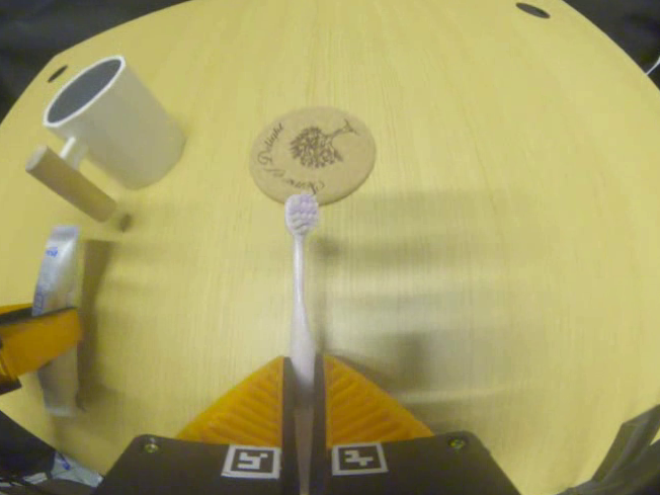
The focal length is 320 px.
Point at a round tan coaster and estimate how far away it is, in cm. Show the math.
Location: (312, 149)
Endpoints: (250, 155), (374, 155)
Apparent size = 374 − 250 = 124 px
Actual size ≈ 9.5 cm
Depth = focal length × actual size / apparent size = 320 × 9.5 / 124 = 24.5 cm
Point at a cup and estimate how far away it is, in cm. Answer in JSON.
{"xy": [113, 126], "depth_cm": 19.2}
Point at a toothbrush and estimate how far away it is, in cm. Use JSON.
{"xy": [303, 204], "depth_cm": 16.3}
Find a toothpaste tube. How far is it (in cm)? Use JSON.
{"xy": [60, 267], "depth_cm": 18.0}
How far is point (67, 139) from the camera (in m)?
0.18
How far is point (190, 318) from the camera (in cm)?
20.3
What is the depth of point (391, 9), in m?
0.32
